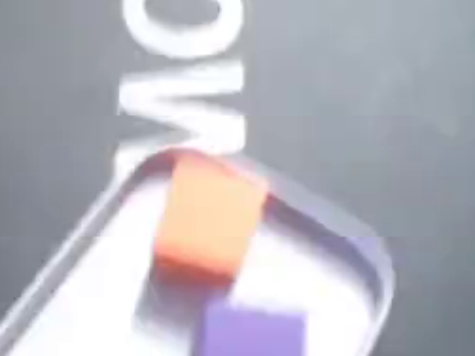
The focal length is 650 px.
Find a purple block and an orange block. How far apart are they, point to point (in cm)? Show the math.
Purple block: at (248, 355), depth ≈ 15.0 cm
Orange block: at (214, 205), depth ≈ 16.3 cm
Offset across the image ≈ 3.5 cm
Depth offset = 16.3 − 15.0 = 1.3 cm
Distance = √(offset across the image² + depth offset²) = √(3.5² + 1.3²) = 3.7 cm
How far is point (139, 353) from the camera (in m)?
0.164
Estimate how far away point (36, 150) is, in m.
0.179
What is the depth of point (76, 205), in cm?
17.6
